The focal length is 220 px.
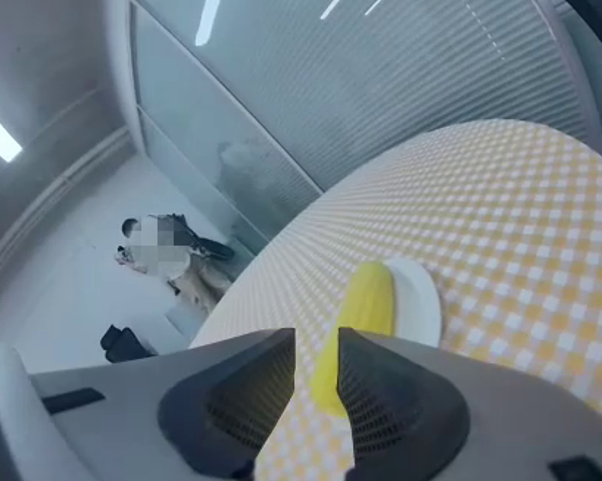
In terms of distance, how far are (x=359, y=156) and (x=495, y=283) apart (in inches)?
30.91

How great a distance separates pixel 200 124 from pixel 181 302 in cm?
192.2

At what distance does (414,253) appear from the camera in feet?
0.801

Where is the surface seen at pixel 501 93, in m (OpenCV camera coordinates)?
(0.522, -0.375, 0.377)

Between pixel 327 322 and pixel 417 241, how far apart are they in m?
0.152

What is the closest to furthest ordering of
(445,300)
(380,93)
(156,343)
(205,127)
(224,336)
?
1. (445,300)
2. (224,336)
3. (380,93)
4. (205,127)
5. (156,343)

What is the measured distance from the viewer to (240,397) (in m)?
0.074

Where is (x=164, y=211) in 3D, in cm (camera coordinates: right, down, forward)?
(-180.6, -35.9, 268.0)

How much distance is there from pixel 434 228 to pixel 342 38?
0.656 metres

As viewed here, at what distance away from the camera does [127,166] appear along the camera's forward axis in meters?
2.514

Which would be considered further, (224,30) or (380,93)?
(224,30)

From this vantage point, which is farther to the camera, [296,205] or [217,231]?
[217,231]

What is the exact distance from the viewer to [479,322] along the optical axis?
5.23 inches

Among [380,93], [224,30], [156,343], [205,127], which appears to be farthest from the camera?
[156,343]

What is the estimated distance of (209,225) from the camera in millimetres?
2888

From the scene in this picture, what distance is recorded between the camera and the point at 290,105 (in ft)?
2.692

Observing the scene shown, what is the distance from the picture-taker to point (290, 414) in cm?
20.5

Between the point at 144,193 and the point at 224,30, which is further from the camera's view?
the point at 144,193

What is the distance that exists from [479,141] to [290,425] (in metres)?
0.464

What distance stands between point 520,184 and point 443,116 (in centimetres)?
51.0

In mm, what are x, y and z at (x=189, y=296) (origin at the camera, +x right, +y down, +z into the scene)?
(-1211, 618, 2282)

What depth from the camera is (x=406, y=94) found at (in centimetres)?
54.5

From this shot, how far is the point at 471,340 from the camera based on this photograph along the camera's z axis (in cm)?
12.9
